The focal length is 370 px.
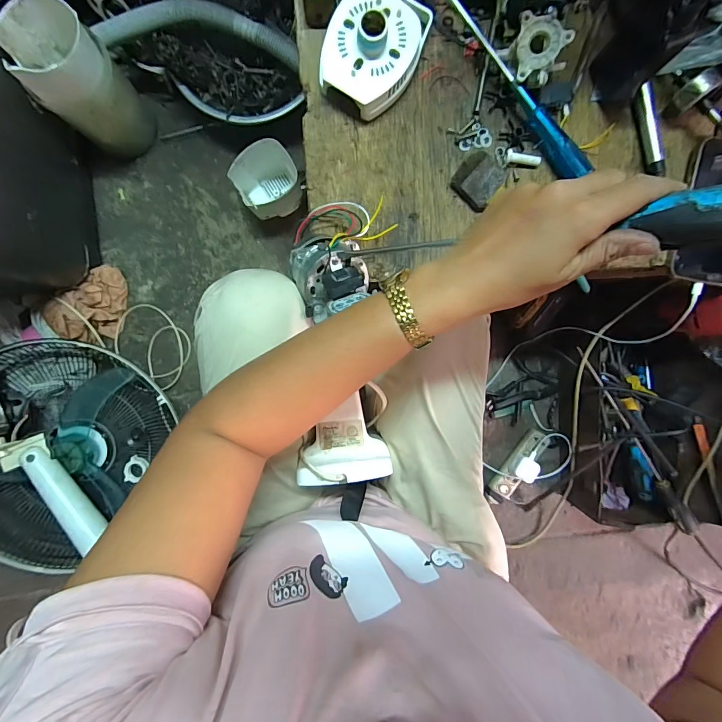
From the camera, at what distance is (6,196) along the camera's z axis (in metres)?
0.569

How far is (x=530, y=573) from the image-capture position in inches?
32.74

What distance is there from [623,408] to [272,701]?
717 mm

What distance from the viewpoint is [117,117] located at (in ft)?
2.093

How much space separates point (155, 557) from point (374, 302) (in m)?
0.208

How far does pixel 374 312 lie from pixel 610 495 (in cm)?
76.4

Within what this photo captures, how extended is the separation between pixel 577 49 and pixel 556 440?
666 mm

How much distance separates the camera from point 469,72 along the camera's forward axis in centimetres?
44.6

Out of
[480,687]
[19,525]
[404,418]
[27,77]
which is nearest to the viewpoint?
[480,687]

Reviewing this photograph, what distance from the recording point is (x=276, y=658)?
0.614 feet

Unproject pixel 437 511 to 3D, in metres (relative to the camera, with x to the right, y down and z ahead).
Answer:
(0.087, 0.174, 0.435)

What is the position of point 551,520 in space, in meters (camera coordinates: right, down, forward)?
(0.415, 0.348, 0.828)

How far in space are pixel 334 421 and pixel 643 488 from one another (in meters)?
0.641

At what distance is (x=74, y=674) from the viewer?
0.495ft

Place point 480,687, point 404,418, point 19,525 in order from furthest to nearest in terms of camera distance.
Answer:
point 19,525, point 404,418, point 480,687

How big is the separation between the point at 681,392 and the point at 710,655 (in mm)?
514

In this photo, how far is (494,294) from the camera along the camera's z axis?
25.5cm

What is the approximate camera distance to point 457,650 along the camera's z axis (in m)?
0.228

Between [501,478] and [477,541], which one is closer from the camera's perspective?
[477,541]

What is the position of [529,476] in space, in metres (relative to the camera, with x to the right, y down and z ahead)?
(0.338, 0.233, 0.762)

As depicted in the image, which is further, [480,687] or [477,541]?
[477,541]

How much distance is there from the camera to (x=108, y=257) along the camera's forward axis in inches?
29.87

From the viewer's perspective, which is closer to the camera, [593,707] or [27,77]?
[593,707]
